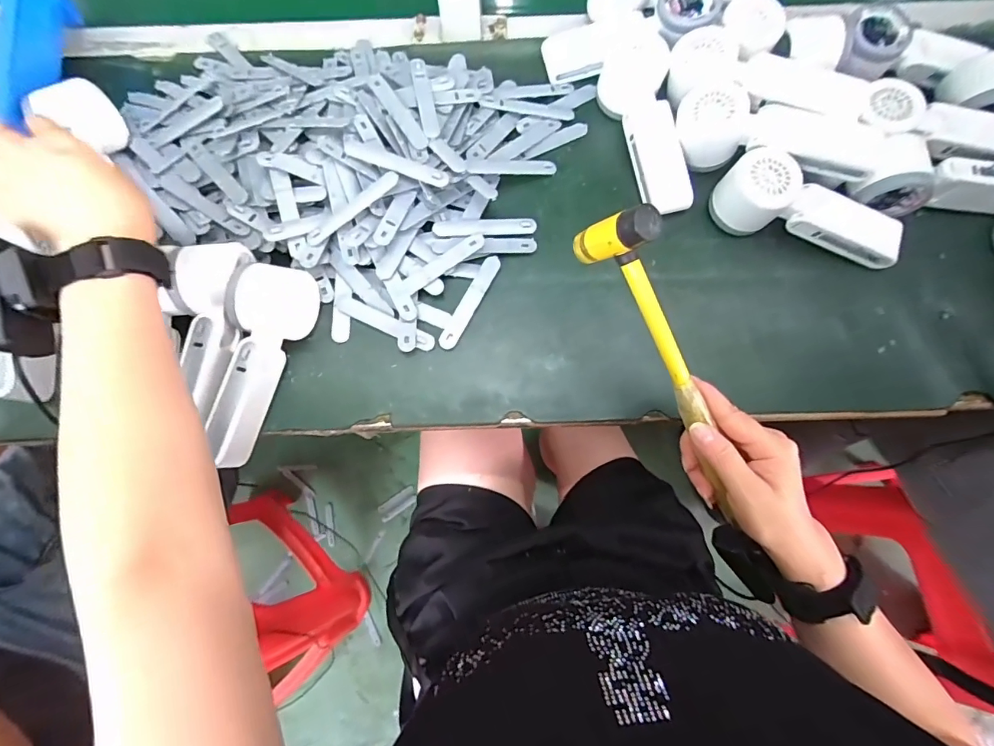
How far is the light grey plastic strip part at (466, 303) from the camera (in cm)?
41.0
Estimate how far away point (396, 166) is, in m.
0.40
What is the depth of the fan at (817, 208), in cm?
41.4
